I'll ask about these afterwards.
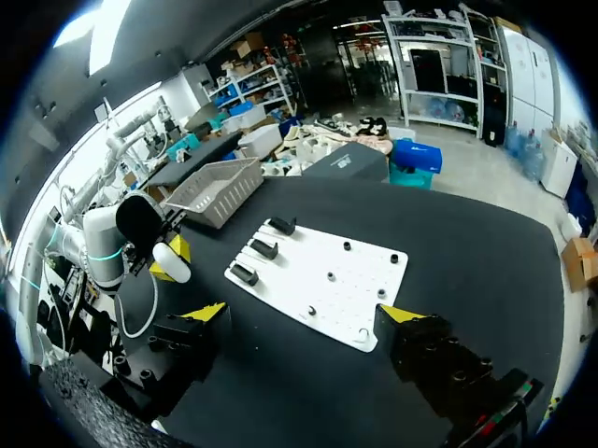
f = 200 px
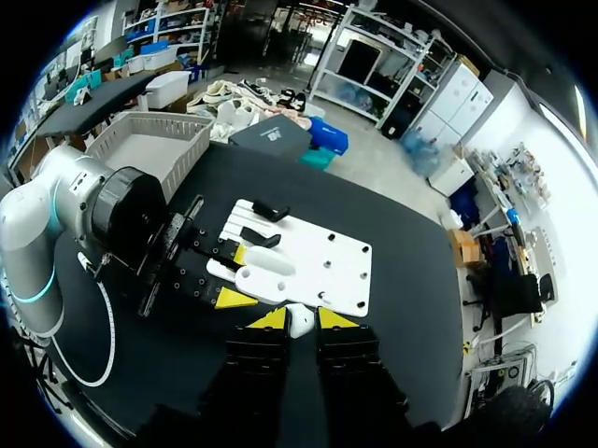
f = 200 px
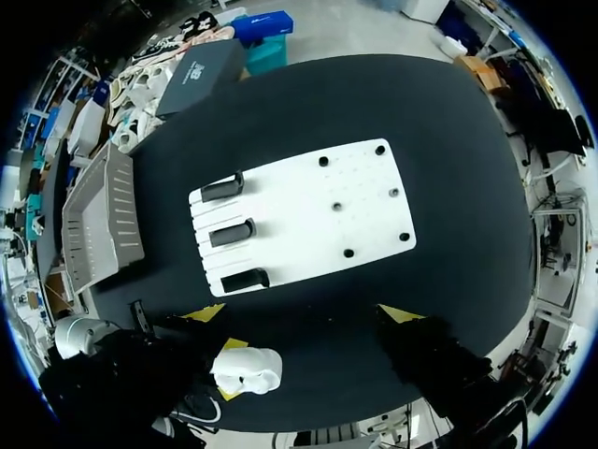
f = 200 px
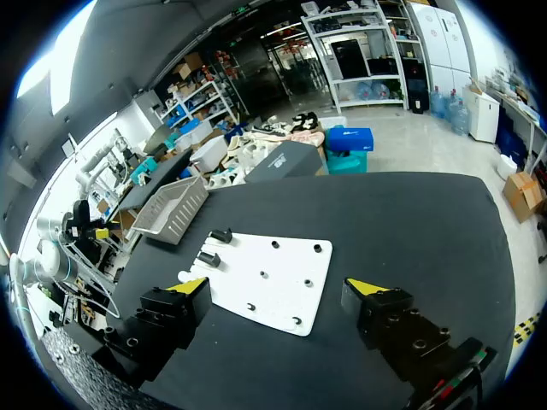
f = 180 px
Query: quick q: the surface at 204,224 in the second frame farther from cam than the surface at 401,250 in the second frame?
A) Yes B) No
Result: B)
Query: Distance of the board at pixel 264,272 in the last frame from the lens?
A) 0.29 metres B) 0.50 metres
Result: A)
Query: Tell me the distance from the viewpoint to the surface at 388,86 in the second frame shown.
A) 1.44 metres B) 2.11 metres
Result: B)
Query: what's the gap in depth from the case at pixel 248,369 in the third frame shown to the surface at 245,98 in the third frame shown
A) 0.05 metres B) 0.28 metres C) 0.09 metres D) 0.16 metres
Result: D)
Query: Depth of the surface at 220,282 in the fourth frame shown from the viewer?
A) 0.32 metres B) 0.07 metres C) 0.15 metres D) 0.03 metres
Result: A)
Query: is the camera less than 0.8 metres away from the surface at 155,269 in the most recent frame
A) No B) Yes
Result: B)
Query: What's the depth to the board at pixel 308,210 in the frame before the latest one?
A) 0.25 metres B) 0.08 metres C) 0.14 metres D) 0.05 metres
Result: A)
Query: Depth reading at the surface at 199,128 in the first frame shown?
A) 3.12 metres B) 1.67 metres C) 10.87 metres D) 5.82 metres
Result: A)
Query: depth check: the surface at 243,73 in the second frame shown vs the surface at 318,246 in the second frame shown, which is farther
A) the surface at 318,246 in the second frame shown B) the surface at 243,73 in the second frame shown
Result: B)
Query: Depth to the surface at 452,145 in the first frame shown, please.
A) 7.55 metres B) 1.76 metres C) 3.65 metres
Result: B)
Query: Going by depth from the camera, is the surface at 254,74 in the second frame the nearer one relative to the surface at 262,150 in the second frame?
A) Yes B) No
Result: B)
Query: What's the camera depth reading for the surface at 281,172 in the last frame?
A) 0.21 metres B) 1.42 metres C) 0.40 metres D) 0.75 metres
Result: D)
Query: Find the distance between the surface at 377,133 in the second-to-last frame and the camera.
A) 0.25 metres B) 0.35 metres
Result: A)
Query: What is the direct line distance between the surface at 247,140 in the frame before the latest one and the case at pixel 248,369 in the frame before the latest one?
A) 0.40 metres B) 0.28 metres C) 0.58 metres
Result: B)
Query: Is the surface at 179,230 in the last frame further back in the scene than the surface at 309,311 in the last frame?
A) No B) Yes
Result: B)
